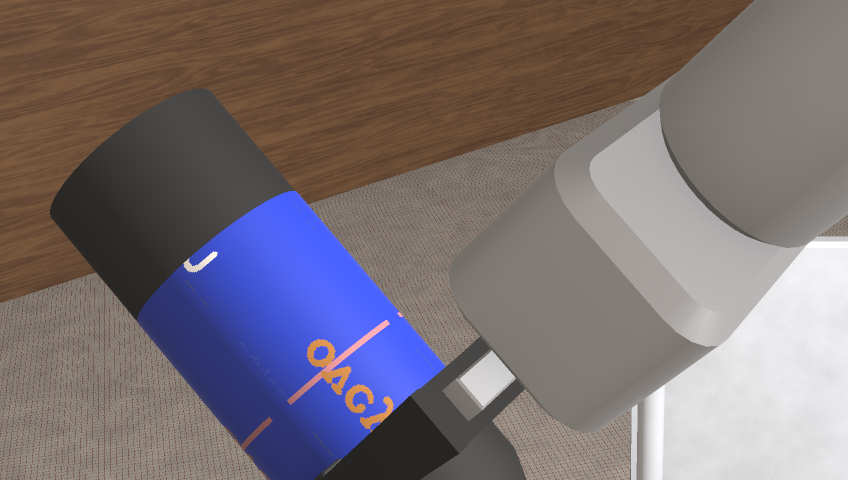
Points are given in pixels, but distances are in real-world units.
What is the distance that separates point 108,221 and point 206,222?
28mm

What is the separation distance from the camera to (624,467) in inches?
96.70

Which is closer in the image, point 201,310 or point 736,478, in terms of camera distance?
point 201,310

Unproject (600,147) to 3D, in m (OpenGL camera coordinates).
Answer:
(0.035, 0.019, -0.264)

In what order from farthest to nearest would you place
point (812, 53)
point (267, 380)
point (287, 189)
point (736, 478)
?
point (736, 478) → point (287, 189) → point (267, 380) → point (812, 53)

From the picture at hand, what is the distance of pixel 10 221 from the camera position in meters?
3.208

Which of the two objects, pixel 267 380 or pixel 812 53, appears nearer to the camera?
pixel 812 53

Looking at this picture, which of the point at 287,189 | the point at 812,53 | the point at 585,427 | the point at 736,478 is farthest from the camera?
the point at 736,478

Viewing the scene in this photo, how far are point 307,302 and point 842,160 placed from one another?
15.7 centimetres

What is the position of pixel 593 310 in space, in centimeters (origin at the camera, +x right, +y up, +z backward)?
(3.3, -1.4, -25.9)

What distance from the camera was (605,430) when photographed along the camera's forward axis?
2577 millimetres

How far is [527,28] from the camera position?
4092 millimetres

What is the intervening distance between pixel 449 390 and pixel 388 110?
359.2cm

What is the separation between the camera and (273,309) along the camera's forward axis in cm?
35.6

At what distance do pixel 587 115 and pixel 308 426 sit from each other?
4.071 m

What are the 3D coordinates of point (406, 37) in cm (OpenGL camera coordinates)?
(-5.1, 58.5, -380.6)

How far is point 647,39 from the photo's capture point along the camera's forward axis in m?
4.449

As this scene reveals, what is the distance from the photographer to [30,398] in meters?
2.809

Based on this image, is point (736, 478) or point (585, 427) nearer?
point (585, 427)

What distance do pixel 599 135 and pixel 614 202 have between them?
22 mm

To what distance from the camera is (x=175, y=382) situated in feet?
9.319

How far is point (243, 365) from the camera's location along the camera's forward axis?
0.357m
